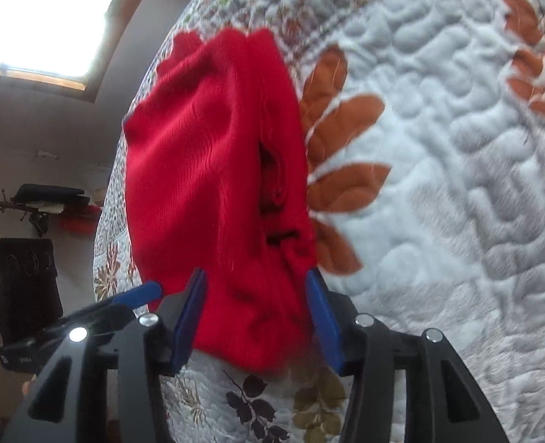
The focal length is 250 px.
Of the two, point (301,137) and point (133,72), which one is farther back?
point (133,72)

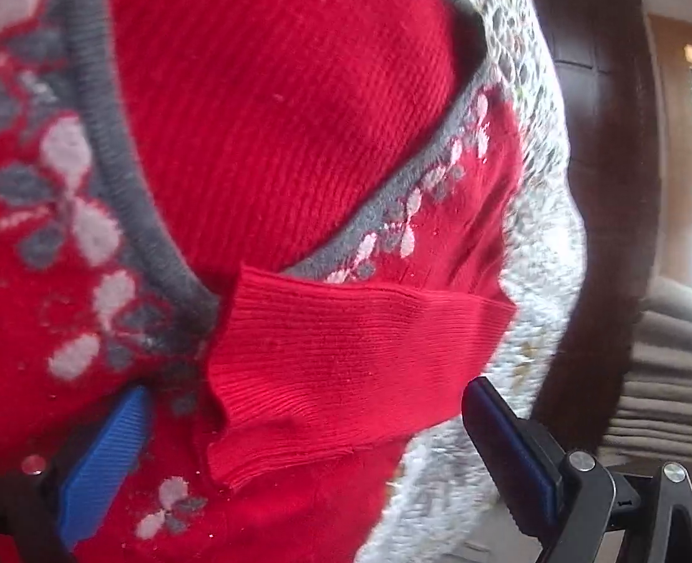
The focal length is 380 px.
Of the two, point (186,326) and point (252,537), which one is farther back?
point (252,537)

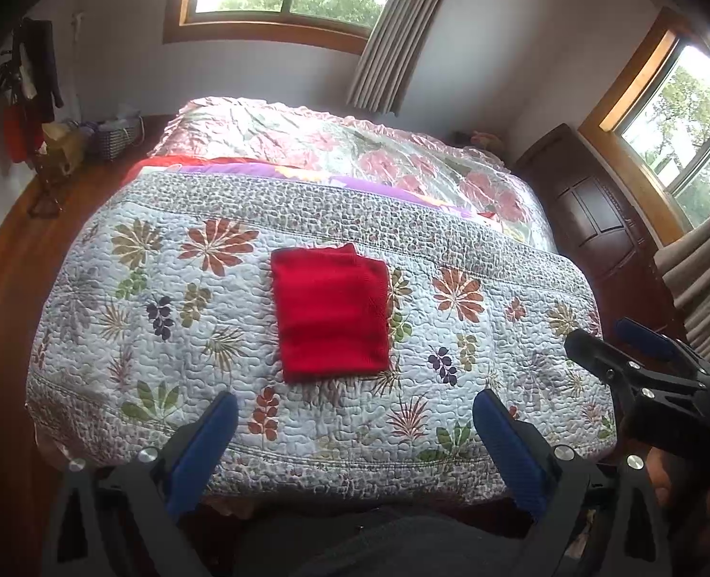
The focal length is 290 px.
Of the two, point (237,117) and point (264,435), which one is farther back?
point (237,117)

